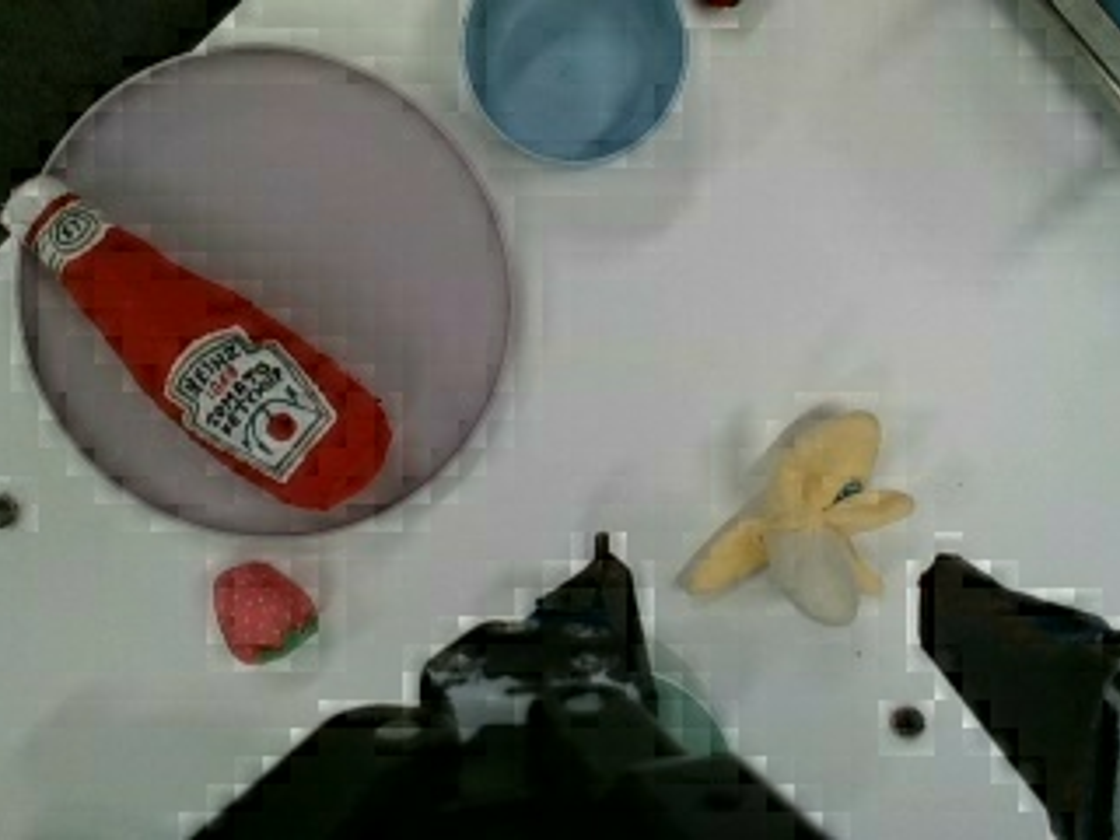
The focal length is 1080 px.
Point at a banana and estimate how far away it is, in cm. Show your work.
Pixel: (806, 512)
Endpoints: (758, 487), (872, 567)
Span in pixels = sqrt((872 - 758)^2 + (567 - 487)^2) = 139 px
True span ≈ 7.6 cm
Distance = focal length * true span / span in pixels = 1080 * 7.6 / 139 = 59.1 cm
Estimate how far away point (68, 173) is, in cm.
54.6
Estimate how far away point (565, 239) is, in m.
0.58
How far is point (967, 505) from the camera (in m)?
0.58
